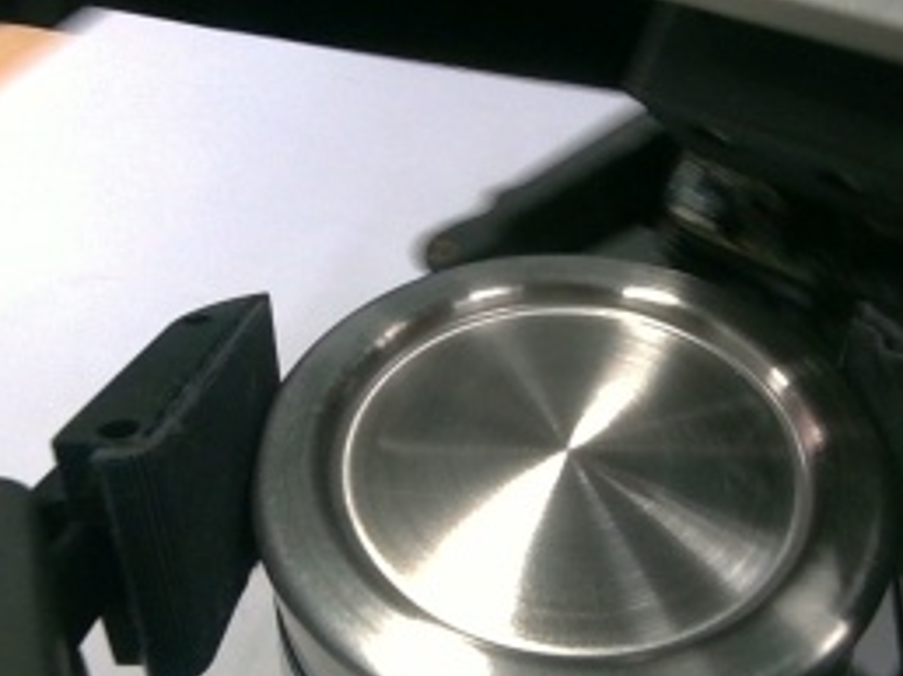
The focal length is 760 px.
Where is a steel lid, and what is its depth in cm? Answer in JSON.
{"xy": [568, 478], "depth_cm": 8.6}
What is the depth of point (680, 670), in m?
0.072
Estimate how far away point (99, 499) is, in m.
0.072
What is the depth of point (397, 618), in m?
0.075
